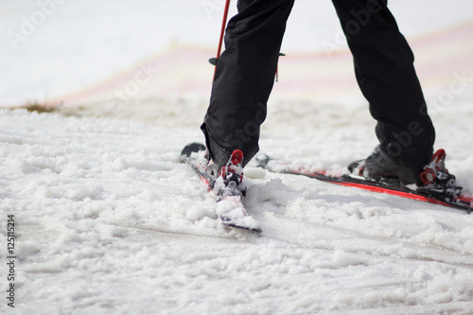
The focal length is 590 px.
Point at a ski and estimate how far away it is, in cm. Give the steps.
Pixel: (222, 186)
Opposite edges: (193, 143), (254, 232)
Apparent size = sqrt((254 - 193)^2 + (232 - 143)^2) = 108 px
Real size ≈ 42.0 cm
Depth = focal length * real size / apparent size = 590 * 42.0 / 108 = 229.4 cm
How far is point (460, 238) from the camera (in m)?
2.222
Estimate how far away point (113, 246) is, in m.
2.047
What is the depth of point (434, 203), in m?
2.497
